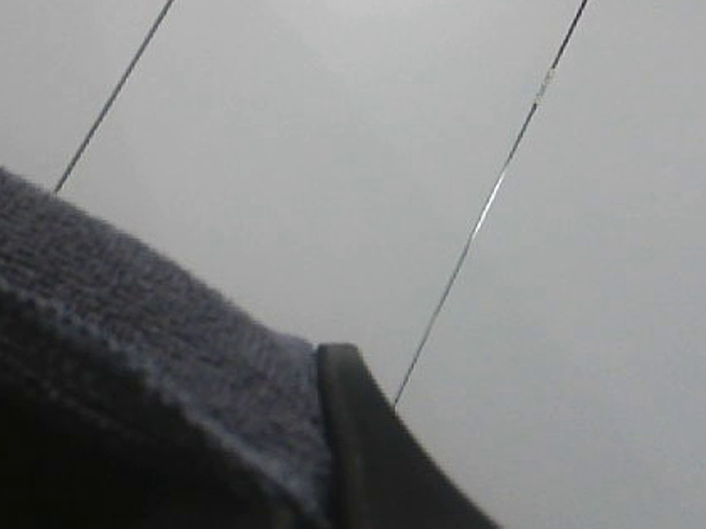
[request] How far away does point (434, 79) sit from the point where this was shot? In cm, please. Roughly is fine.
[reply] 80 centimeters
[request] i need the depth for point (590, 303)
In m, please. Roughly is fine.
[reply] 0.77 meters
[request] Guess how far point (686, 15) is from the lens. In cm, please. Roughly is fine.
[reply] 81 centimeters
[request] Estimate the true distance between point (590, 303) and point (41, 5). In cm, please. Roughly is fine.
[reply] 60 centimeters
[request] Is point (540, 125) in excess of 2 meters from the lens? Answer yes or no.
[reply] no
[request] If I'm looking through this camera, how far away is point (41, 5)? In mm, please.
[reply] 817 millimeters
